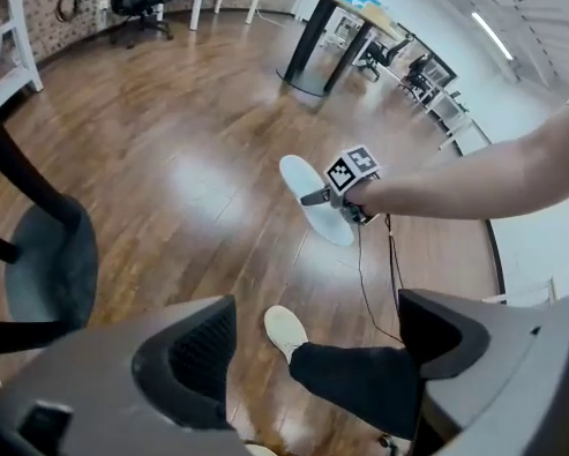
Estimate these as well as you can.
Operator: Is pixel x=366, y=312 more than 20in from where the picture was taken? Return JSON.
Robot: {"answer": true}
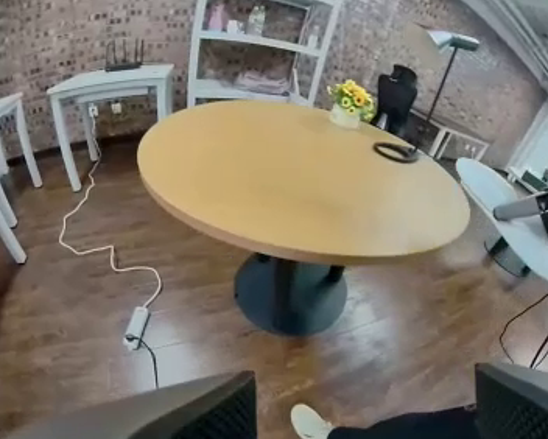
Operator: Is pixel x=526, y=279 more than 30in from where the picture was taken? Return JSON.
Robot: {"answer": true}
